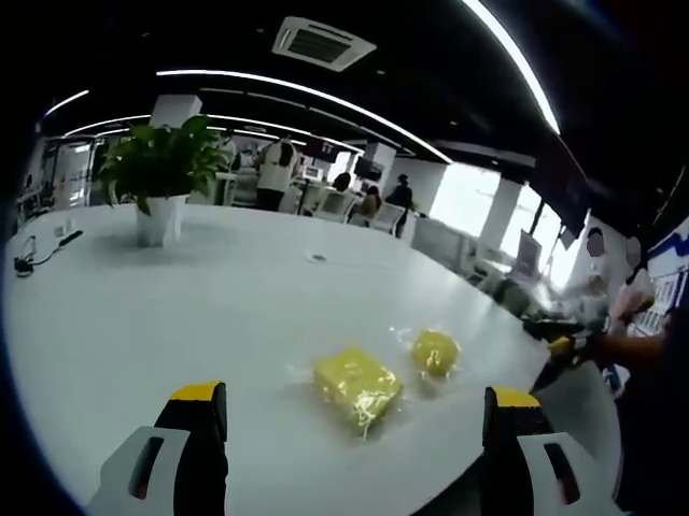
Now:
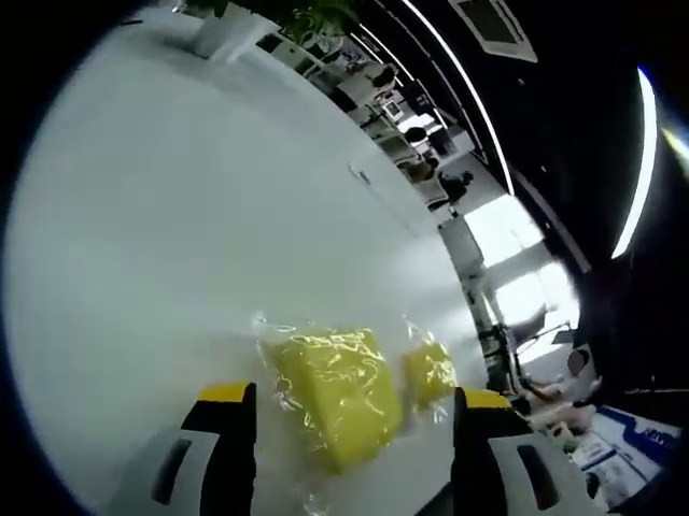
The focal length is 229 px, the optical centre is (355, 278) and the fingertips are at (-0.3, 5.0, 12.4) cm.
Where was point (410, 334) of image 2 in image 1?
[399, 340]
